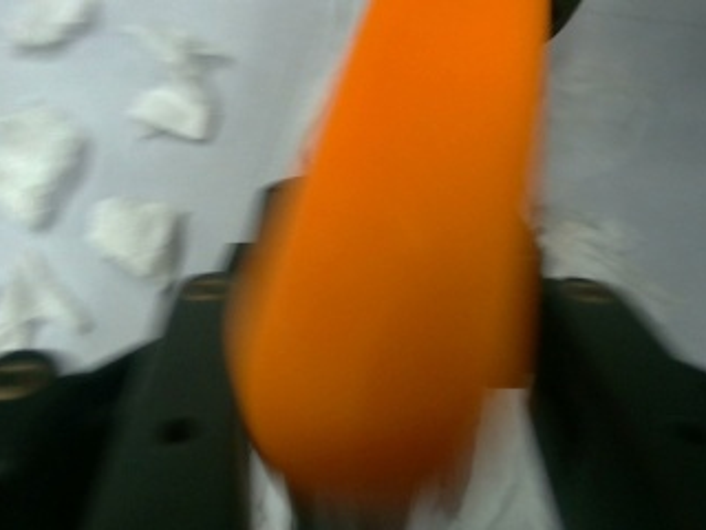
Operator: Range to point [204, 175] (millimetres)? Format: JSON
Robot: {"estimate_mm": 192}
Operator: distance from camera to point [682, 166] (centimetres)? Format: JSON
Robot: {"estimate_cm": 17.4}
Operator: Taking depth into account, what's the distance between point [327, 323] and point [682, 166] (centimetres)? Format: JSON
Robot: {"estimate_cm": 17.1}
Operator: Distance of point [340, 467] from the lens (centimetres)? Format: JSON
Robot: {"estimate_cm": 6.3}
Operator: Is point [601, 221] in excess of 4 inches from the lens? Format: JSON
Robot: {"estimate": true}
